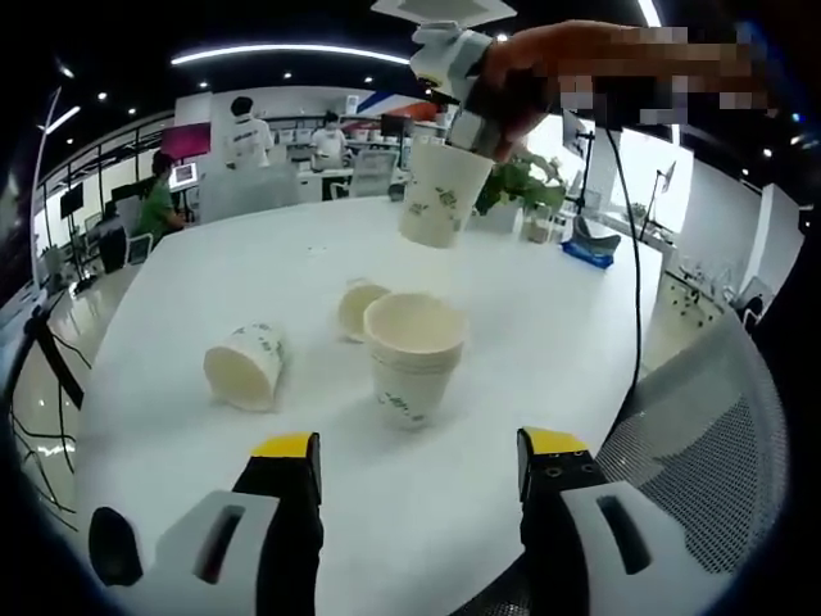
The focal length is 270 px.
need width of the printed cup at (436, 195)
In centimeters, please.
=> Somewhere near 5.5 cm.
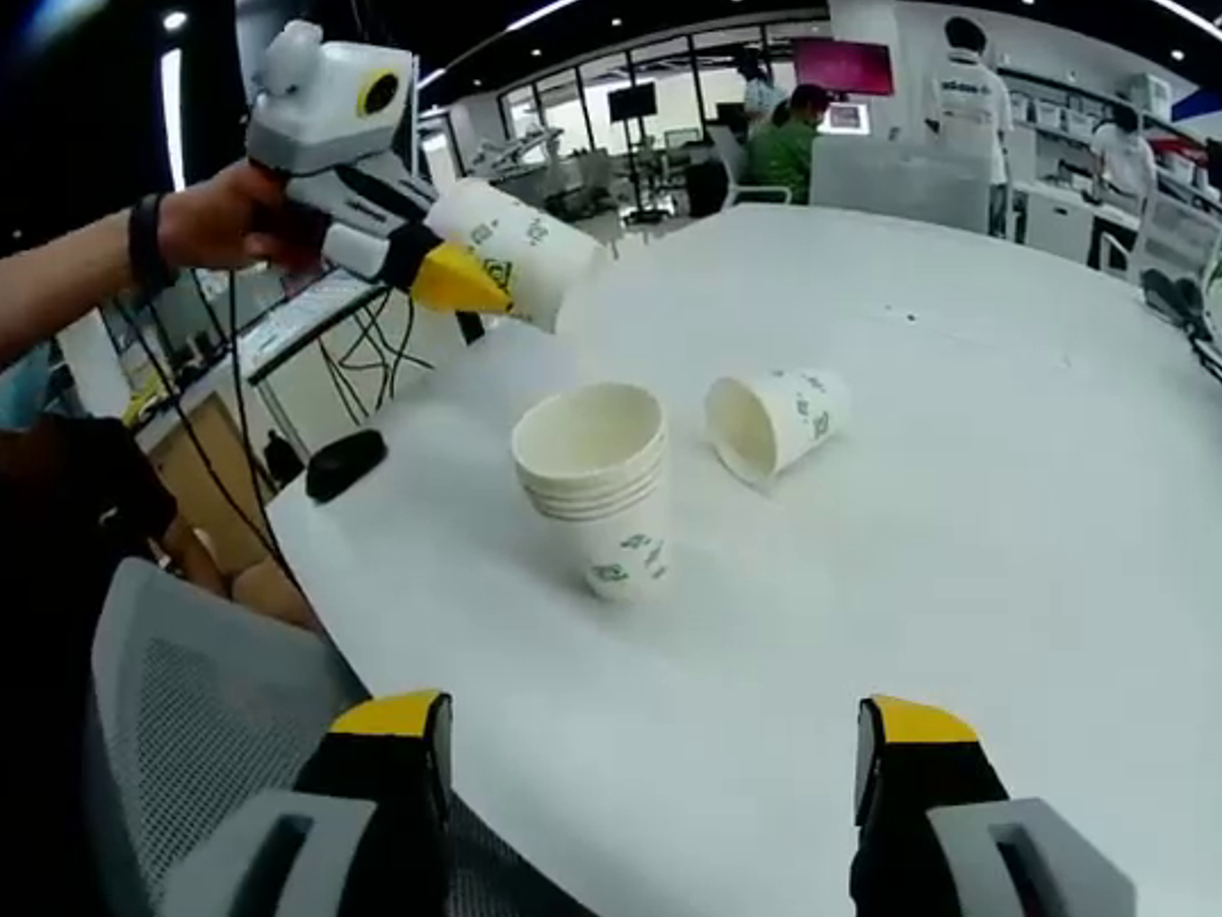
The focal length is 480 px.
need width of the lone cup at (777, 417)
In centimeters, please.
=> Somewhere near 6.4 cm.
